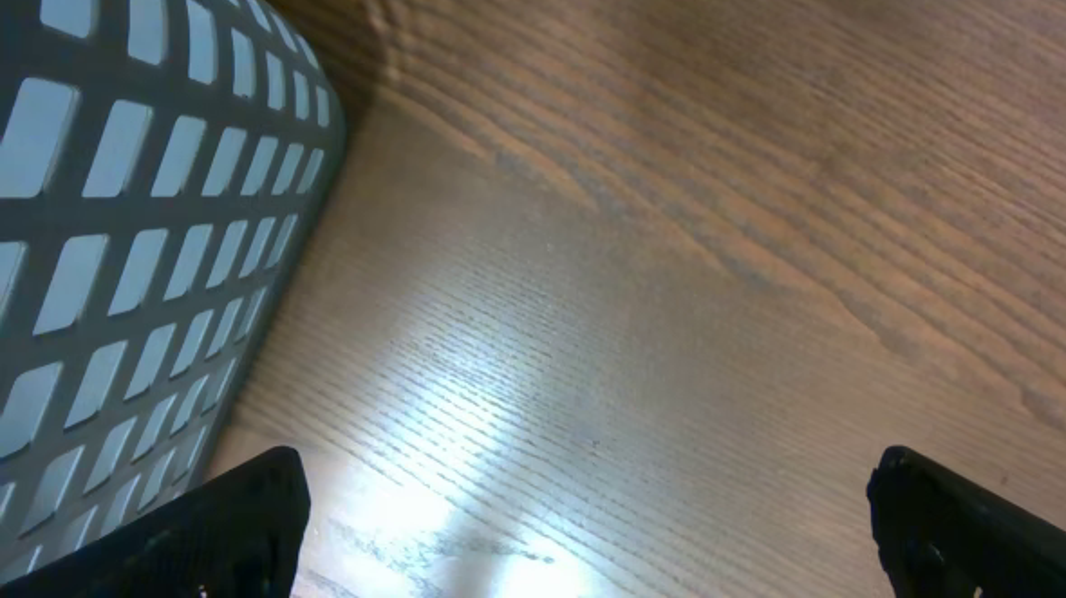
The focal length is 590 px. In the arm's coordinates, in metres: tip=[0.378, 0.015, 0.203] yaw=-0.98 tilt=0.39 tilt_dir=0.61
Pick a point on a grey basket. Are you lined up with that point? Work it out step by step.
Grey basket: at (125, 219)
Spot straight below the gripper: (585, 310)
Gap right in the picture ≈ -0.119 m
Gap up in the picture ≈ 0.043 m
Picture right, in the arm's axes = (cos(yaw), sin(yaw)) = (cos(-0.98), sin(-0.98)) = (0.557, -0.830)
Picture up, in the arm's axes = (-sin(yaw), cos(yaw)) = (0.830, 0.557)
Move = gap right × picture right + gap up × picture up = -0.119 × (0.557, -0.830) + 0.043 × (0.830, 0.557) = (-0.031, 0.123) m
New position = tip + move = (0.378, 0.015) + (-0.031, 0.123) = (0.347, 0.138) m
Distance to move = √((-0.031)² + 0.123²) = 0.127 m
Lined up (within 0.02 m)? 0.127 ≥ 0.02, so no
